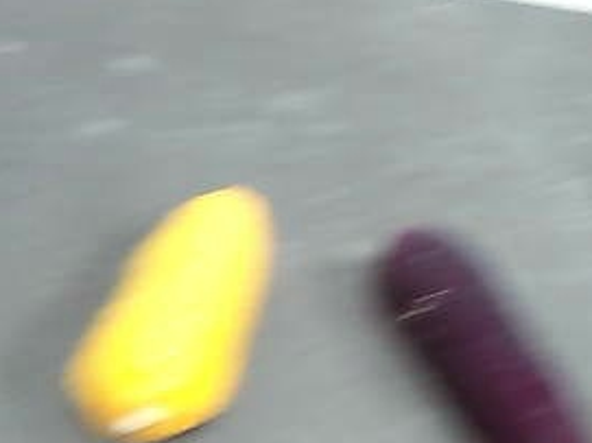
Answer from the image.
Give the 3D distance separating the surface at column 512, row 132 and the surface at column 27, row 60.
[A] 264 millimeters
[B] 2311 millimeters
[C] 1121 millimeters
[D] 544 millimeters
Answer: [A]
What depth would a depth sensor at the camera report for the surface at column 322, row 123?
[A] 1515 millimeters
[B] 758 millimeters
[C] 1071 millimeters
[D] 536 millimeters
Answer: [D]
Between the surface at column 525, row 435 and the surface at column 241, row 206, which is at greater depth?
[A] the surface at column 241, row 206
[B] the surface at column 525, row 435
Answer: [A]
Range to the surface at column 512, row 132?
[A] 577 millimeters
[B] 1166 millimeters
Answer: [A]
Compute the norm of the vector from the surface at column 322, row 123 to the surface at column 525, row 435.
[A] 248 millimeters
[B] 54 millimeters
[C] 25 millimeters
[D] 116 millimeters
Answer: [A]
